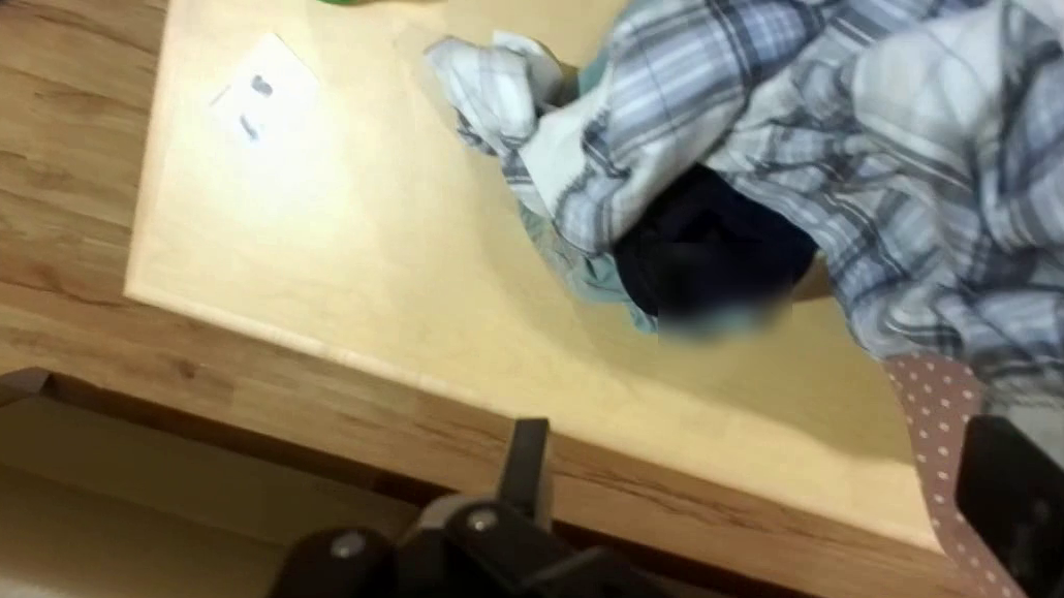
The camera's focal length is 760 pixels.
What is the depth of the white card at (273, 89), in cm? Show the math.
Actual size ≈ 8.8 cm
Endpoints: (232, 135), (300, 60)
Size in the image = √((300 − 232)² + (135 − 60)²) = 101 px
Depth = focal length × actual size / size in the image = 760 × 8.8 / 101 = 66.2 cm
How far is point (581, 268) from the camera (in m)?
0.597
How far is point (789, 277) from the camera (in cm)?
54.9
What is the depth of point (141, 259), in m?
0.677
